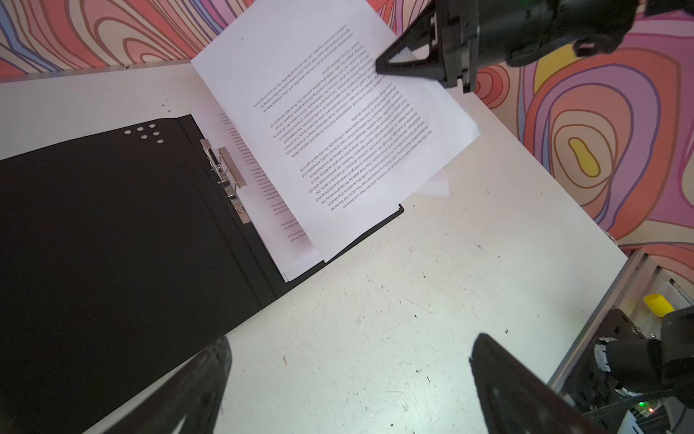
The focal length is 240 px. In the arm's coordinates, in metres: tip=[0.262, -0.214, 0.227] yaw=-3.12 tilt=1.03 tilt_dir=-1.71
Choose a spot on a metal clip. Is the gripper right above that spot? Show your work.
Metal clip: at (230, 186)
Spot straight below the gripper: (298, 366)
Gap right in the image ~ -0.117 m
Gap up in the image ~ 0.209 m
Image right, in the arm's axes = (cos(yaw), sin(yaw)) = (cos(-3.12), sin(-3.12)) = (-1.000, -0.022)
Image up, in the arm's axes = (-sin(yaw), cos(yaw)) = (0.022, -1.000)
Move = gap right * image right + gap up * image up = -0.117 * (-1.000, -0.022) + 0.209 * (0.022, -1.000) = (0.122, -0.206) m
New position = tip + move = (0.262, -0.214) + (0.122, -0.206) = (0.384, -0.420) m
Length of the move = sqrt(0.122**2 + (-0.206)**2) = 0.239 m
Lined up (within 0.02 m)? 0.239 >= 0.02, so no
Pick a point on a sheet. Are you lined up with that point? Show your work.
Sheet: at (350, 134)
Spot straight below the gripper: (298, 366)
Gap right in the image ~ 0.025 m
Gap up in the image ~ 0.201 m
Image right, in the arm's axes = (cos(yaw), sin(yaw)) = (cos(-3.12), sin(-3.12)) = (-1.000, -0.022)
Image up, in the arm's axes = (-sin(yaw), cos(yaw)) = (0.022, -1.000)
Move = gap right * image right + gap up * image up = 0.025 * (-1.000, -0.022) + 0.201 * (0.022, -1.000) = (-0.021, -0.202) m
New position = tip + move = (0.262, -0.214) + (-0.021, -0.202) = (0.241, -0.416) m
Length of the move = sqrt((-0.021)**2 + (-0.202)**2) = 0.203 m
Lined up (within 0.02 m)? 0.203 >= 0.02, so no
